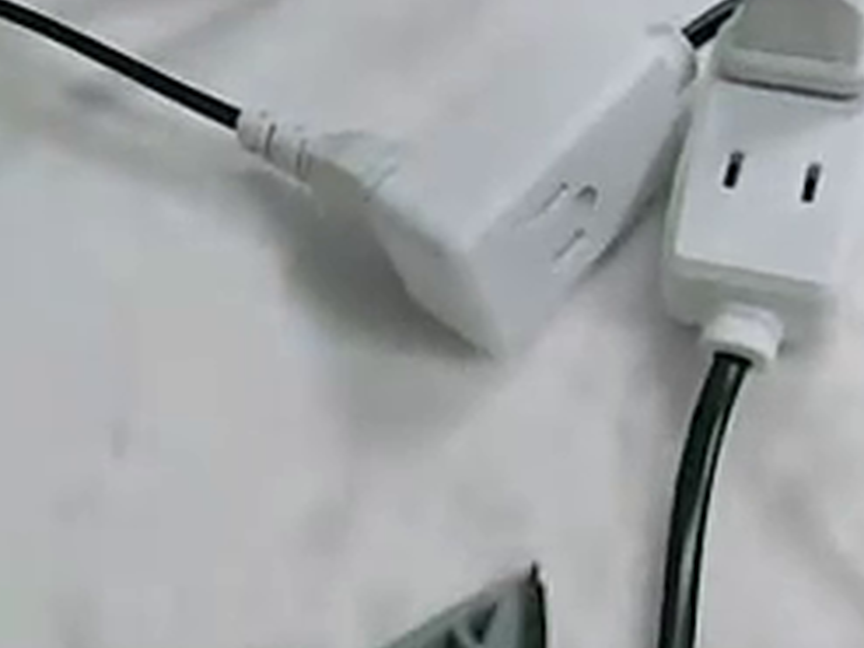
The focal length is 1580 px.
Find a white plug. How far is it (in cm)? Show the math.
Pixel: (491, 215)
Edge pixels: (467, 105), (527, 343)
Apparent span = √((527 − 467)² + (343 − 105)²) = 245 px
Physical span ≈ 3.8 cm
Distance from the camera = focal length × physical span / apparent span = 1580 × 3.8 / 245 = 24.5 cm
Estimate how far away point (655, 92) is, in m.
0.24
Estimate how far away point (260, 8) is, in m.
0.28
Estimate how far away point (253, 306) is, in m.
0.26
